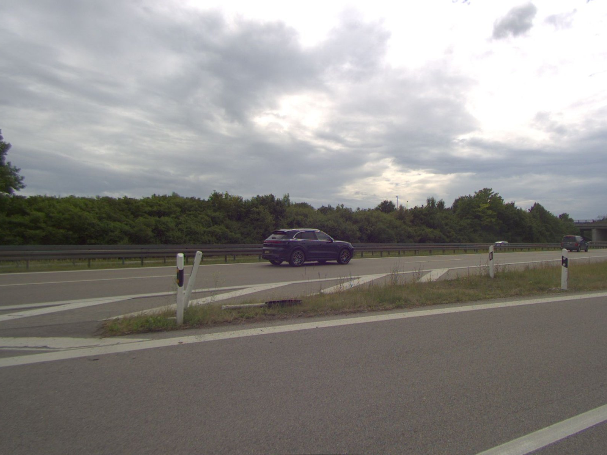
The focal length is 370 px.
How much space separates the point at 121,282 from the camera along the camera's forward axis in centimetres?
1042

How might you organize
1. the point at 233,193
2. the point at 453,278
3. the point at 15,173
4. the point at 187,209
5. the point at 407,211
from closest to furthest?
the point at 453,278
the point at 15,173
the point at 187,209
the point at 233,193
the point at 407,211

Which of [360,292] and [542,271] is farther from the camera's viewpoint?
[542,271]

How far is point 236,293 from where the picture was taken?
879 centimetres

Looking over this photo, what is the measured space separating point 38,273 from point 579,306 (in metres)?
15.2

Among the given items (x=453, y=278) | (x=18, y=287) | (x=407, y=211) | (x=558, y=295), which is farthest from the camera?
(x=407, y=211)

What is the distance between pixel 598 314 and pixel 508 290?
2.27 metres

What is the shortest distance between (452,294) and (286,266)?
8248mm

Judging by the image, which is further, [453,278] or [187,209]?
[187,209]

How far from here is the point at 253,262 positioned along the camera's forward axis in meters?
15.7

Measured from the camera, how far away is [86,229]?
1258 inches

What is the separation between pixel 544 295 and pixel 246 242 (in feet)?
34.8

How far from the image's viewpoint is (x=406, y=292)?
829 cm

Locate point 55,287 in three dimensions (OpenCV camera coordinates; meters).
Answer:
(-5.96, 1.40, 9.39)

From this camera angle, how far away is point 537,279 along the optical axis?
1118 cm

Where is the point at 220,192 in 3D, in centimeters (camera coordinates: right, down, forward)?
(-966, -396, 4482)

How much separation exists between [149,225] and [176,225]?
286 cm

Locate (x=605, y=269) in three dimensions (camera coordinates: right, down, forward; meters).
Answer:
(12.40, 1.65, 14.59)

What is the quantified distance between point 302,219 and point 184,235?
1852cm

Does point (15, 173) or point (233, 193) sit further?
point (233, 193)

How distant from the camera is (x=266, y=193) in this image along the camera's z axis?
4685cm

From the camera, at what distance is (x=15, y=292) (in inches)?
335

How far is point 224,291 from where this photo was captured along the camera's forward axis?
890cm
